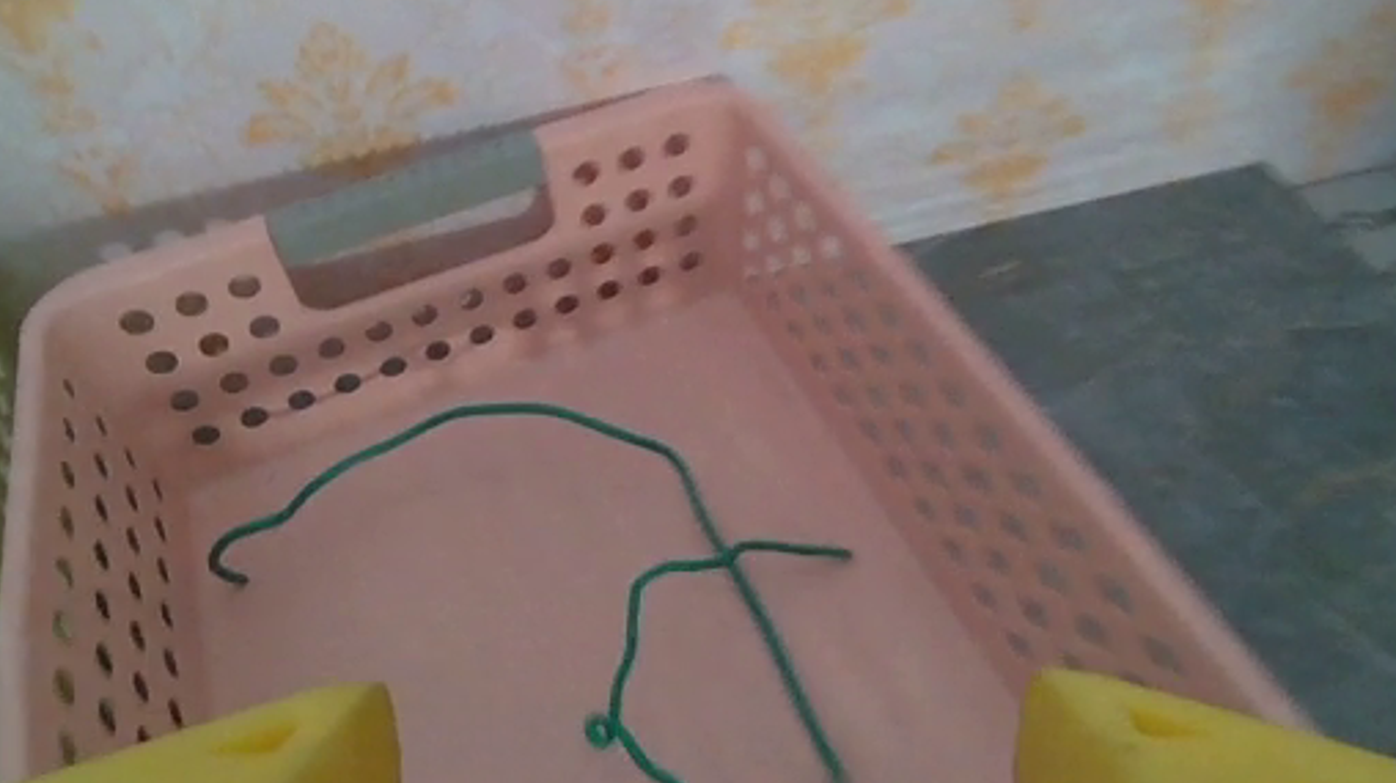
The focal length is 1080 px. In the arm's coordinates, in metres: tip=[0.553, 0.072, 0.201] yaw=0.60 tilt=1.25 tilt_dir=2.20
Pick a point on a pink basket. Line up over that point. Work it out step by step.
Pink basket: at (699, 300)
Where the gripper would land: below the image
Offset right in the image ≈ -0.013 m
Offset up in the image ≈ 0.228 m
Image right, in the arm's axes = (cos(yaw), sin(yaw)) = (cos(0.60), sin(0.60)) = (0.825, 0.565)
Image up, in the arm's axes = (-sin(yaw), cos(yaw)) = (-0.565, 0.825)
Move = offset right * image right + offset up * image up = -0.013 * (0.825, 0.565) + 0.228 * (-0.565, 0.825) = (-0.140, 0.181) m
Target = tip + move = (0.553, 0.072) + (-0.140, 0.181) = (0.413, 0.253) m
Distance to move = sqrt((-0.140)^2 + 0.181^2) = 0.229 m
Already lined up (within 0.02 m)? 0.229 >= 0.02, so no
